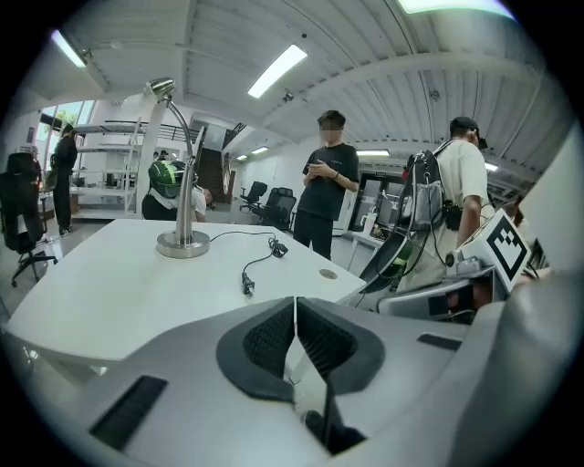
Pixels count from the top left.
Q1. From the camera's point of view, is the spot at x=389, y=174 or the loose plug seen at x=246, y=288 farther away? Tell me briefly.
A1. That would be the spot at x=389, y=174.

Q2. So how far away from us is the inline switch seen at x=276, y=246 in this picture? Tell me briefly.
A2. Close to 0.44m.

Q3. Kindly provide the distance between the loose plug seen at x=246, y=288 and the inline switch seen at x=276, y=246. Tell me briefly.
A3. Estimated: 0.21m.

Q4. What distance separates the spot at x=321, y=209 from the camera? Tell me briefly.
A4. Close to 1.05m.

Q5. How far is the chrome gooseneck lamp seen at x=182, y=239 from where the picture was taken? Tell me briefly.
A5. The chrome gooseneck lamp seen at x=182, y=239 sits about 0.31m away.

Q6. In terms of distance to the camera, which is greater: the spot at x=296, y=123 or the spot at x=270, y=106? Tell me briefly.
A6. The spot at x=296, y=123 is further away.

